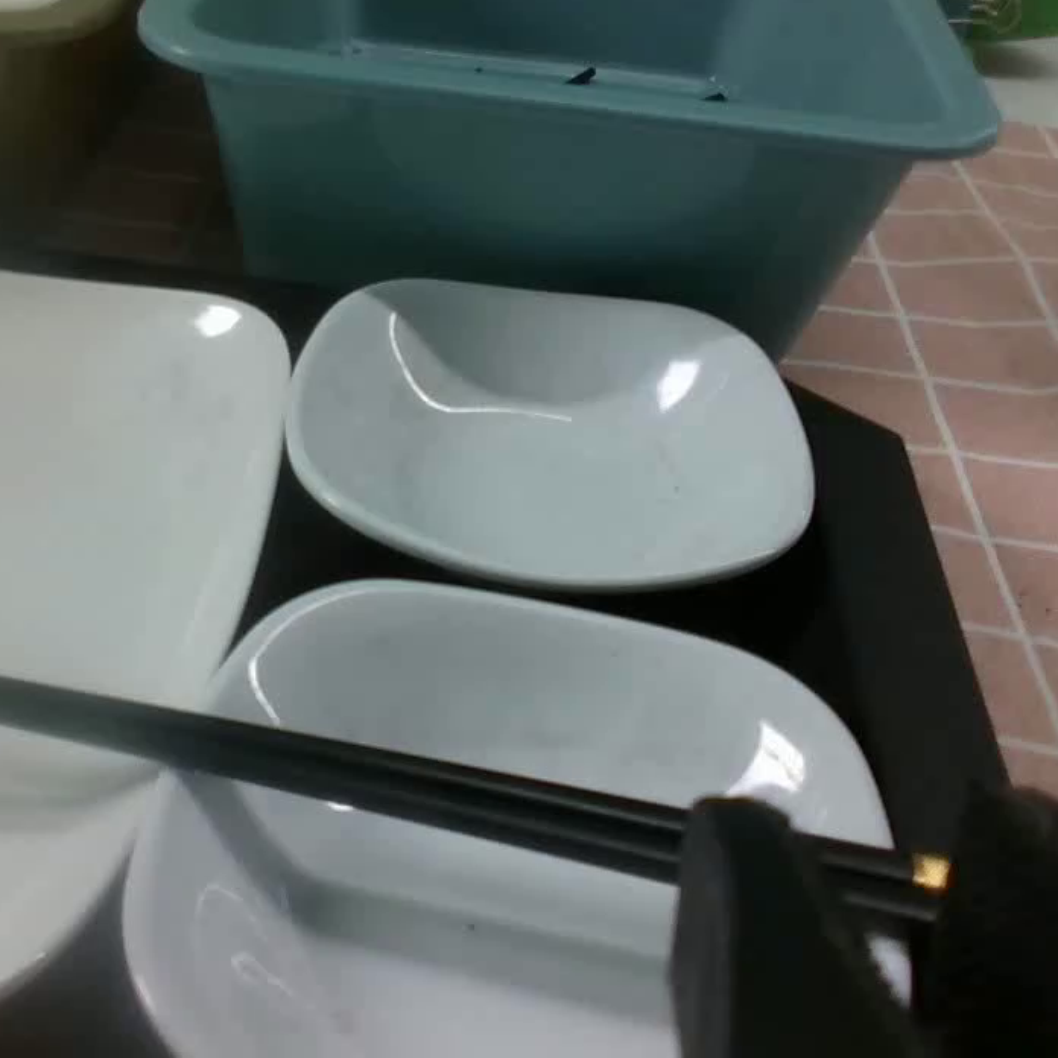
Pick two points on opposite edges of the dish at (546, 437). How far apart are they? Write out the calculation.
True size ≈ 13.4 cm
Opposite edges: (288, 413), (811, 467)
Size in pixels = √((811 − 288)² + (467 − 413)²) = 526 px
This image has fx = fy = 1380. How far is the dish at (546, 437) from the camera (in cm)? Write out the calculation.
Depth = focal length × true size ÷ size in pixels = 1380 × 13.4 ÷ 526 = 35.2 cm
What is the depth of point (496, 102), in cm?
35.5
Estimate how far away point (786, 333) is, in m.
0.423
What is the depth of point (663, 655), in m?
0.297
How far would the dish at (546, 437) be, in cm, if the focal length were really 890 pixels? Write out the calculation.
Depth = focal length × true size ÷ size in pixels = 890 × 13.4 ÷ 526 = 22.7 cm
